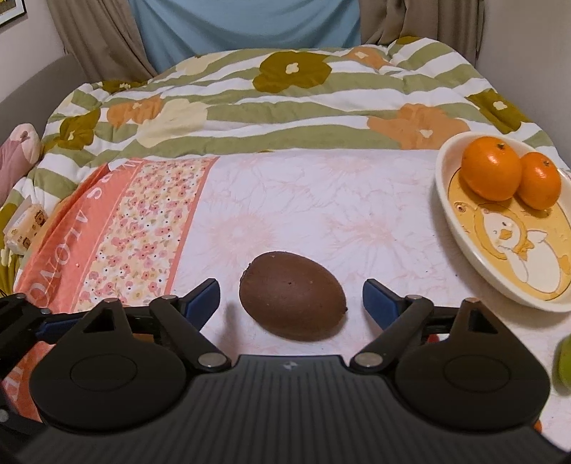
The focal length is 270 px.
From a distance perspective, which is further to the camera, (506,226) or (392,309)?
(506,226)

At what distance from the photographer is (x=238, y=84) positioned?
0.785 meters

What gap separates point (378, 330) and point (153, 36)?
5.312 feet

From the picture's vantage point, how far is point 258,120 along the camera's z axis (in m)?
0.652

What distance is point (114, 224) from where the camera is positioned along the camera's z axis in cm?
24.1

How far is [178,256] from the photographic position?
0.678 feet

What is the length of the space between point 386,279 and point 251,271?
9.3cm

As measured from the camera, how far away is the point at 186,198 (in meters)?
0.249

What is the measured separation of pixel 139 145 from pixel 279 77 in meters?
0.478

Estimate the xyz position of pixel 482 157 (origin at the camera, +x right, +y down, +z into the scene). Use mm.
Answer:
(162, -54, 175)

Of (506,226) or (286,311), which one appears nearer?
(286,311)

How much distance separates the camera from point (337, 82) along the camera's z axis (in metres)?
0.669

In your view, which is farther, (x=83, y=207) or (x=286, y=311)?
(x=83, y=207)

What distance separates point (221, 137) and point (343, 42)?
98.4 cm

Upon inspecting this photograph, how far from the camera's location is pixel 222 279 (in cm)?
19.0

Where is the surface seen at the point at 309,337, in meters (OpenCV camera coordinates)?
(0.013, 0.073, 0.157)

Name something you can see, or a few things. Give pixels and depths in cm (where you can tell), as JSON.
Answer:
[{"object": "cream duck-print bowl", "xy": [443, 192], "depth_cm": 17.1}, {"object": "striped flowered quilt", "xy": [285, 100], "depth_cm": 68.3}, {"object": "tissue pack", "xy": [25, 228]}, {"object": "green fruit", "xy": [564, 357]}, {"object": "brown kiwi", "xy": [292, 303], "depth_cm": 14.2}]

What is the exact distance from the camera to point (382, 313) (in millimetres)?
114
